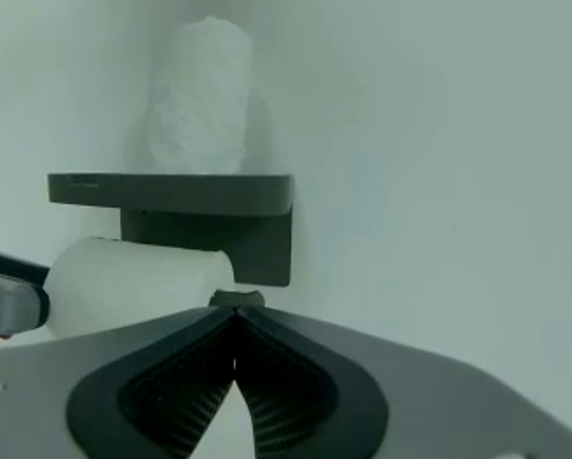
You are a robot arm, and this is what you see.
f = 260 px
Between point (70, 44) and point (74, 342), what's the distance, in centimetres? 33.3cm.
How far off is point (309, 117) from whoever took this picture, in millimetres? 205mm.
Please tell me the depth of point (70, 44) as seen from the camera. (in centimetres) 19.3cm.
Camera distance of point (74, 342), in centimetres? 6.7cm.
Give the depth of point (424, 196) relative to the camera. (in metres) 0.214m.
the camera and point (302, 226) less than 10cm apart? Nope.
